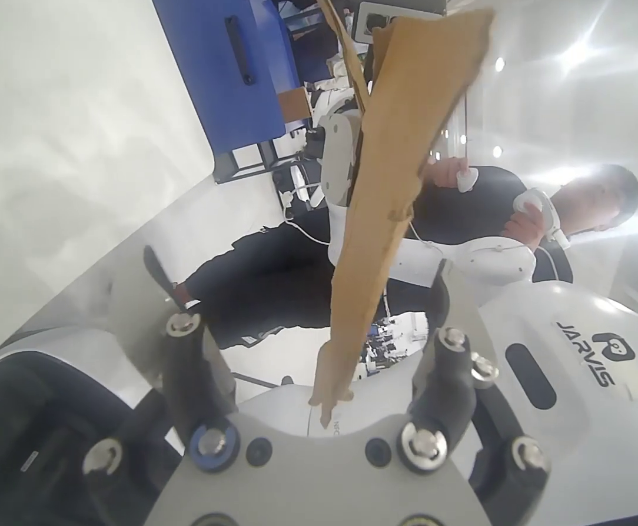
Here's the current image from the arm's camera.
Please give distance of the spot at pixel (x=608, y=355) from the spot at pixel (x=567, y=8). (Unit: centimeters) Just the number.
627.5
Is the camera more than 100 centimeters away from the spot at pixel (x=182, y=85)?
no
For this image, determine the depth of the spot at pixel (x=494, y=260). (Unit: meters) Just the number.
0.452
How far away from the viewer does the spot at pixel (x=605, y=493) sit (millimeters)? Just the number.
192
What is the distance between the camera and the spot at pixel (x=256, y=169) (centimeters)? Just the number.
220.4
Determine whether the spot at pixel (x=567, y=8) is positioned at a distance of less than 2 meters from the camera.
no
